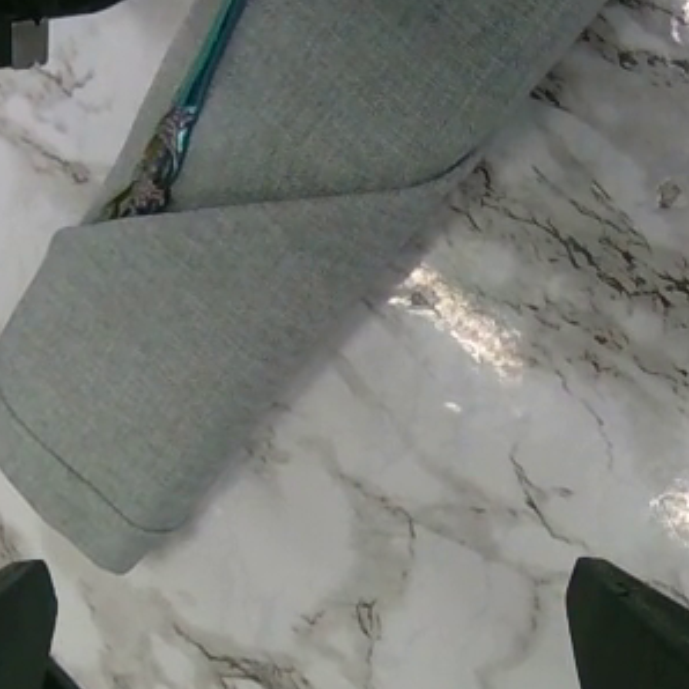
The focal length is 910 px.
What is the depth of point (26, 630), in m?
0.14
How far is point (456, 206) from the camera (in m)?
0.24
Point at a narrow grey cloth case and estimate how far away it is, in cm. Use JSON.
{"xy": [396, 28], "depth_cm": 20.9}
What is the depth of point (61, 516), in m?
0.30
